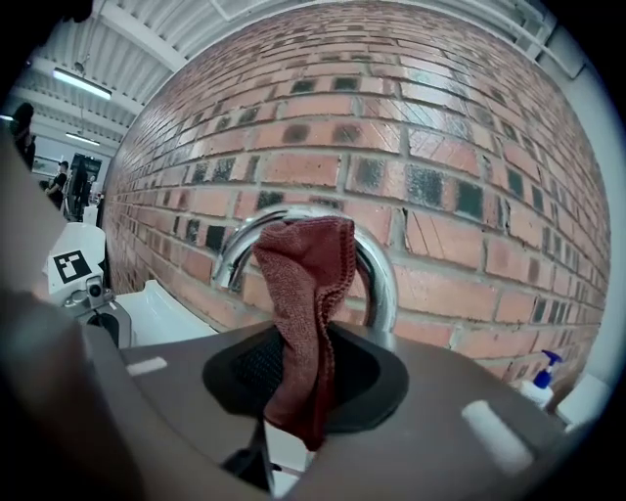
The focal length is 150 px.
Straight-line distance, the spot at pixel (317, 270) to the dark red cloth at (302, 314): twenty-eight millimetres.
Of the two, the spot at pixel (206, 138) and the dark red cloth at (302, 314), the one nearest the camera is the dark red cloth at (302, 314).
The camera is separated from the spot at pixel (389, 118) by one hundred sixty millimetres.
The distance from the camera to the spot at pixel (234, 300) exceeds that to the spot at pixel (247, 245) by one hundred thirteen millimetres.
A straight line from the spot at pixel (247, 245) to the spot at pixel (234, 300) would be one hundred sixty-four millimetres long.
